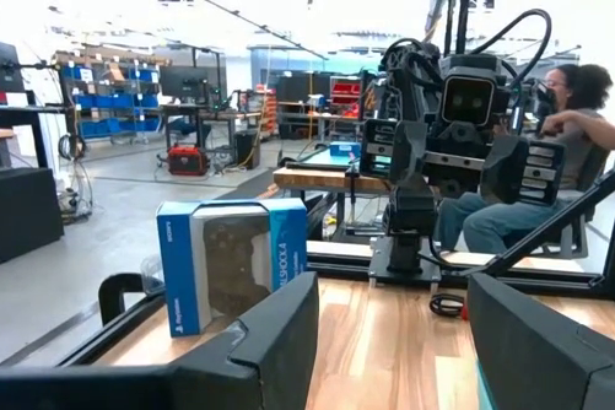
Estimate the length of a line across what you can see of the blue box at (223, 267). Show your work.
Physical span ≈ 17.3 cm
Edge pixels: (163, 269), (304, 265)
Apparent span = √((304 - 163)² + (269 - 265)²) = 141 px
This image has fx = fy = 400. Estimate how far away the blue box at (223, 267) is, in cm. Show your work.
Depth = focal length × physical span / apparent span = 400 × 17.3 / 141 = 49.1 cm
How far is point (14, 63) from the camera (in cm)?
315.1
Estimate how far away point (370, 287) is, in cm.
66.3
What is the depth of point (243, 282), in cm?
53.7
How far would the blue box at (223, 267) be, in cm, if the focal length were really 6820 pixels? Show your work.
Depth = focal length × physical span / apparent span = 6820 × 17.3 / 141 = 836.8 cm
